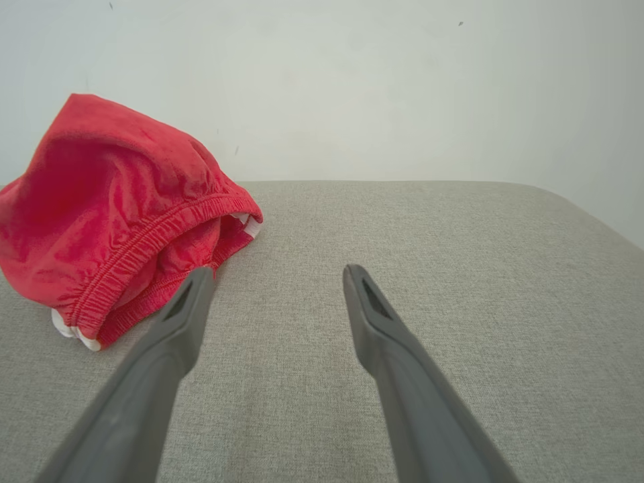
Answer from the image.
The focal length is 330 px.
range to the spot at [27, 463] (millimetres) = 144
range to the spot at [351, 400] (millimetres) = 185
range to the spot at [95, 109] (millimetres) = 179
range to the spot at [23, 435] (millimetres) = 155
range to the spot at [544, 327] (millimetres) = 238
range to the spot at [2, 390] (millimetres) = 173
